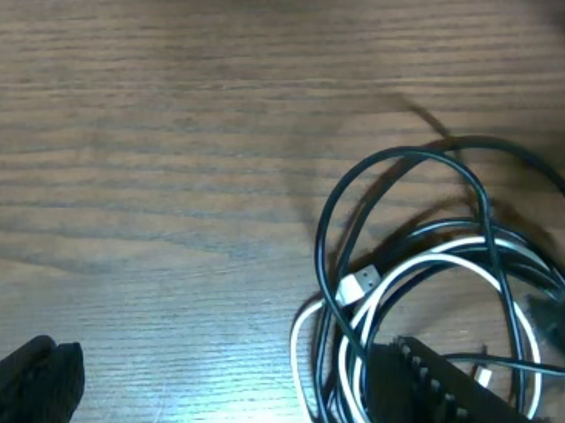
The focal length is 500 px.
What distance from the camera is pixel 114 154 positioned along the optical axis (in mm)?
265

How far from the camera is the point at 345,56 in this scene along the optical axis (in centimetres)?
27.9

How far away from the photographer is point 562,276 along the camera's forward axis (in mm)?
295

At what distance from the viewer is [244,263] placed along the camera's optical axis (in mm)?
280

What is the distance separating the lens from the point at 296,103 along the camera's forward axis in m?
0.277

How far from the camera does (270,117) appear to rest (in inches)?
10.85

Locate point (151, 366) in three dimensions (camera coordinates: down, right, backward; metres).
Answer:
(0.087, -0.074, -0.277)

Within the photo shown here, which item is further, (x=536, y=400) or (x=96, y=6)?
(x=536, y=400)

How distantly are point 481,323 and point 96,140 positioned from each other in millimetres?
240

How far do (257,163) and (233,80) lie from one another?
0.156ft

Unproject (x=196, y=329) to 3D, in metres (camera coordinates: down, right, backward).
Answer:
(0.066, -0.049, -0.279)

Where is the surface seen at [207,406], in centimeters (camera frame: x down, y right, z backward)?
(11.0, -4.3, -28.3)

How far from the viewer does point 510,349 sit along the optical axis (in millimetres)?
305

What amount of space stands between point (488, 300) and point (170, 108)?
0.689 feet

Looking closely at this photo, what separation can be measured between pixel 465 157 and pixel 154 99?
17.7 cm

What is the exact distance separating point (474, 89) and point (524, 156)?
4.6 centimetres

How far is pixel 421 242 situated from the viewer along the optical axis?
29.2 centimetres

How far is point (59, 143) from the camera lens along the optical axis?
26.0 cm

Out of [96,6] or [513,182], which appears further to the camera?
[513,182]

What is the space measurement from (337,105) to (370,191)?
5.1 centimetres
